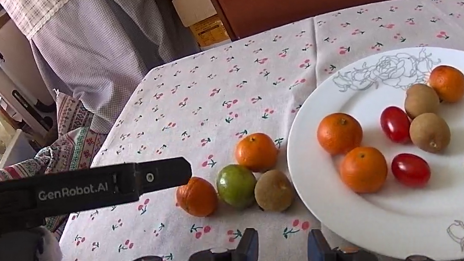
Which direction, left or right as seen in the image, should the brown kiwi-like fruit at pixel <428, 132> be nudged to get it closer to the brown kiwi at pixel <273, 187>?
Answer: left
I want a half-size crop that includes the part of the white plate at pixel <452, 218>. Which half do I discard, left or right?
Answer: left
Does a tool sliding straight from the brown kiwi-like fruit at pixel <428, 132> to the brown kiwi move toward the image's right edge?
Answer: no
